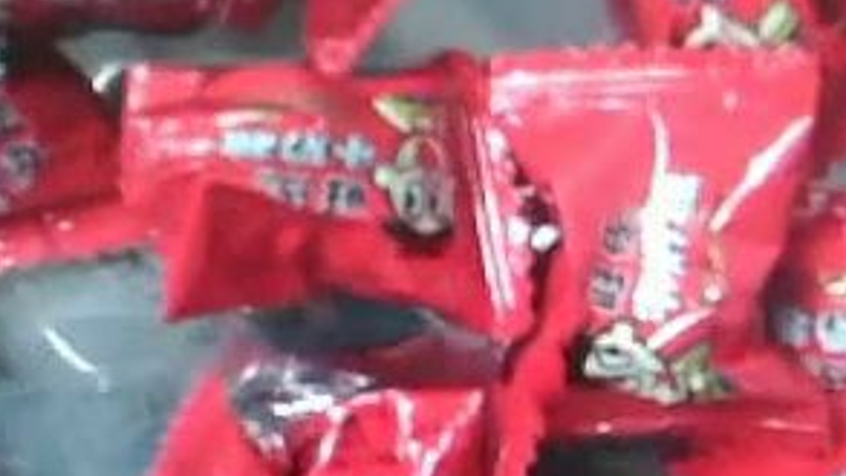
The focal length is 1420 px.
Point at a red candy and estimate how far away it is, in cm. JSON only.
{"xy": [290, 186], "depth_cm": 12.8}
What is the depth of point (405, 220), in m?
0.132
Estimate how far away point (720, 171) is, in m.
0.128
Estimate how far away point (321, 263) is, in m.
0.133
